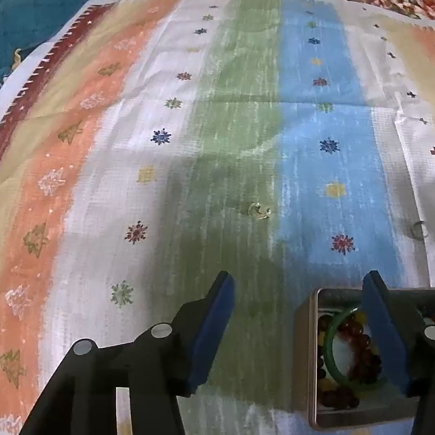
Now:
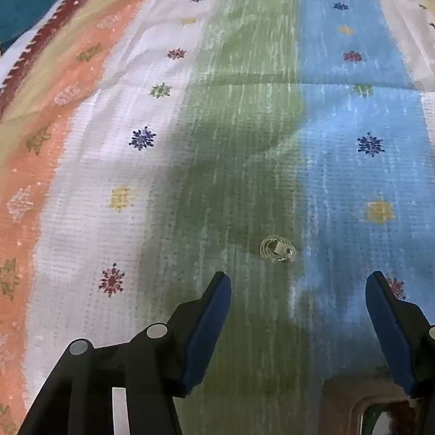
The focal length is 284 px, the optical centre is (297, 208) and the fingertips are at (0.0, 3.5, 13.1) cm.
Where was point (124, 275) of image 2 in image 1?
[146, 228]
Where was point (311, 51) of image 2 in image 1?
[289, 78]
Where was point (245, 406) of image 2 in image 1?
[235, 324]
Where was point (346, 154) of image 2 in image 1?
[311, 152]
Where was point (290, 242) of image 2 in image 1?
[269, 207]
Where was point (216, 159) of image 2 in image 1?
[217, 153]
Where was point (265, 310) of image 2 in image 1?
[251, 251]
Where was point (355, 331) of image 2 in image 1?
[317, 270]
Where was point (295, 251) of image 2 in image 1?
[273, 213]
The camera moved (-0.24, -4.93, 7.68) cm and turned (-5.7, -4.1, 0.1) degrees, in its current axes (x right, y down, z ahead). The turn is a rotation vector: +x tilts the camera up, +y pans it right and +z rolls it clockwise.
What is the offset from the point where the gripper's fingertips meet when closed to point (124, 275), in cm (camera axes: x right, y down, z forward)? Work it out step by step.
In image 1: (146, 228)
Lens distortion: too large to triangulate
Estimated depth ≈ 15.8 cm
Right of the camera ≈ -11.4 cm
Down from the camera ≈ 4.4 cm
From the fingertips = (right, down, depth) - fingertips = (-11.4, 4.4, 15.8) - (0.0, 3.5, 13.1) = (-11.4, 0.9, 2.7) cm
Between the fingers? no
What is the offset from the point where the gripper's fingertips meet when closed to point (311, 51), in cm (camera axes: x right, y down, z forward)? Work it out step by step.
In image 1: (289, 78)
Lens distortion: too large to triangulate
Estimated depth ≈ 26.1 cm
Right of the camera ≈ 1.5 cm
Down from the camera ≈ -16.2 cm
From the fingertips = (right, down, depth) - fingertips = (1.5, -16.2, 26.1) - (0.0, 3.5, 13.1) = (1.5, -19.7, 13.0) cm
Between the fingers? no
